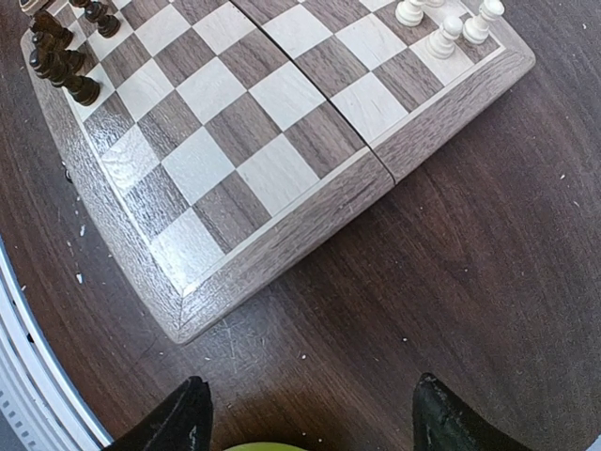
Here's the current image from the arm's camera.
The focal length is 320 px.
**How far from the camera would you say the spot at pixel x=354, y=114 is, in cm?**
15.3 cm.

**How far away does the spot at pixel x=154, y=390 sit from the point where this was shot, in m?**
0.176 m.

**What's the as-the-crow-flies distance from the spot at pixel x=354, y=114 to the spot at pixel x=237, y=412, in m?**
0.188 m.

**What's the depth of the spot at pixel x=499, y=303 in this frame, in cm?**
17.3 cm.

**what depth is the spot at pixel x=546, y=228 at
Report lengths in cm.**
17.4 cm.

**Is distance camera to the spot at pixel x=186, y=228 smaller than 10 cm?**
No.

